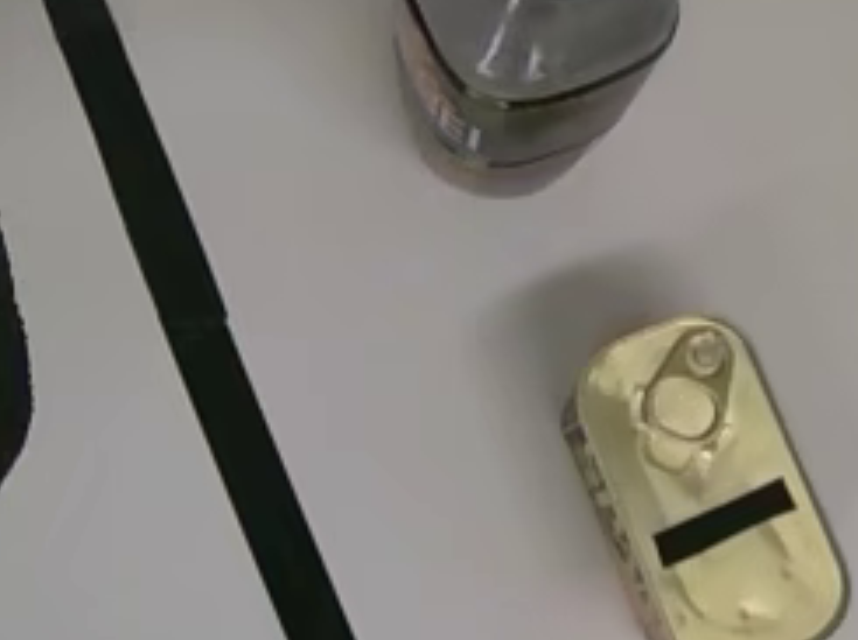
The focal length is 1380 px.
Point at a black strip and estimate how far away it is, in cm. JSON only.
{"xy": [162, 239], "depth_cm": 43.4}
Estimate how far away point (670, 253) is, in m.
0.458
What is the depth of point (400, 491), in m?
0.424
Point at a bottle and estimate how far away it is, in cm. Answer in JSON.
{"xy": [537, 12], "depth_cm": 32.6}
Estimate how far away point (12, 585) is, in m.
0.400
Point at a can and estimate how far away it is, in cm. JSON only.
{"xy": [733, 564], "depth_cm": 38.9}
